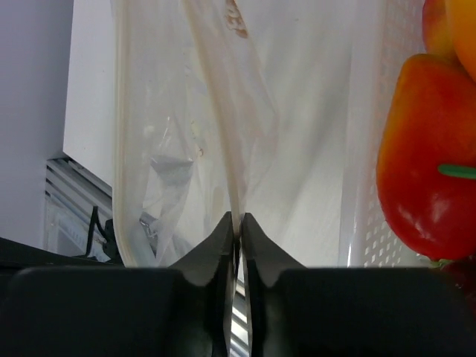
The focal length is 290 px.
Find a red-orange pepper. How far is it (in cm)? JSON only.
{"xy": [425, 164], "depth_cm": 14.7}
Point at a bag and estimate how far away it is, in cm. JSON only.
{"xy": [172, 111], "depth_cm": 37.2}
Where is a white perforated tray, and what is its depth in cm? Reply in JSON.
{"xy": [364, 148], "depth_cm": 17.0}
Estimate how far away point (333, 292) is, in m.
0.03
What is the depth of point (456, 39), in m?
0.13
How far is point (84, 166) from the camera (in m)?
0.52
